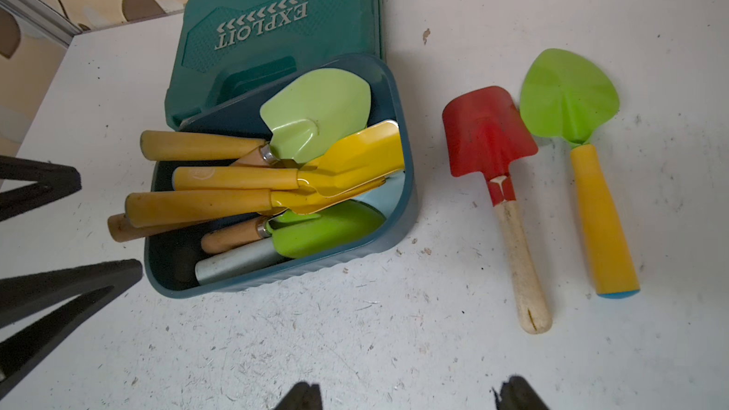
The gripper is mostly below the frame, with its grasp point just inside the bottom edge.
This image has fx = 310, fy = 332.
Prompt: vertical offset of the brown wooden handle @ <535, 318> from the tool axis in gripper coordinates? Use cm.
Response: Down by 6.2 centimetres.

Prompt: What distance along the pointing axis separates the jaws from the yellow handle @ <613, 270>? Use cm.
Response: Roughly 11.1 centimetres.

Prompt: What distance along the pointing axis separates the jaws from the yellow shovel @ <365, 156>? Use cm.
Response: Roughly 20.9 centimetres.

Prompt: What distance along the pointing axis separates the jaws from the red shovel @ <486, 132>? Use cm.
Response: Roughly 20.1 centimetres.

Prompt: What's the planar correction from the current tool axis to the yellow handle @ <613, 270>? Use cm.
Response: Right by 13.9 centimetres and down by 3.1 centimetres.

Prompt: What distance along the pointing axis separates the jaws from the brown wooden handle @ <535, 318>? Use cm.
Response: Roughly 10.2 centimetres.

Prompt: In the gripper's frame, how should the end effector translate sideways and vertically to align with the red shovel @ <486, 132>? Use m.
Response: Right by 0.068 metres and up by 0.034 metres.

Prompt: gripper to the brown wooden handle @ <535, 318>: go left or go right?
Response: Right.

